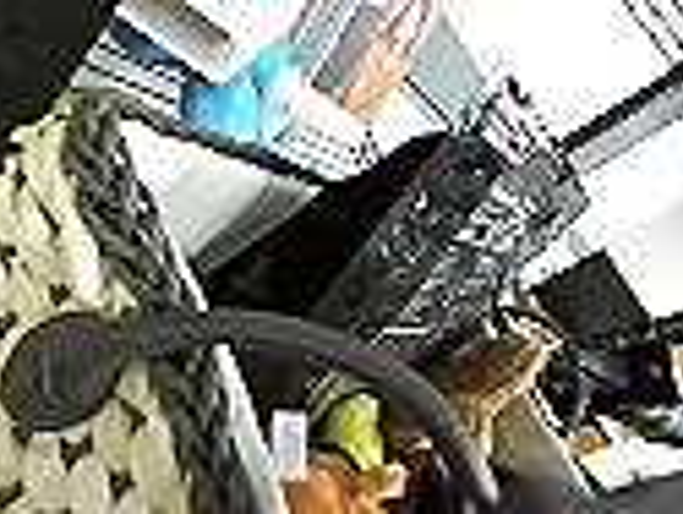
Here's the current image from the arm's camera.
What's the range from the camera to pixel (538, 35)? I need it in centimeters. Answer: About 104.1 cm.
What's the range from the camera to pixel (172, 401)? I need it in centimeters. Answer: About 11.6 cm.
What's the range from the camera to pixel (79, 478)? I need it in centimeters. Answer: About 12.2 cm.
What's the range from the camera to pixel (155, 412)? I need it in centimeters. Answer: About 11.8 cm.
What's the range from the camera to pixel (150, 243)? I need it in centimeters. Answer: About 13.2 cm.
What's the range from the camera to pixel (13, 254)? I need it in centimeters. Answer: About 14.1 cm.
Depth estimate for pixel (483, 24), please. I need it in centimeters. Answer: That's 96.0 cm.
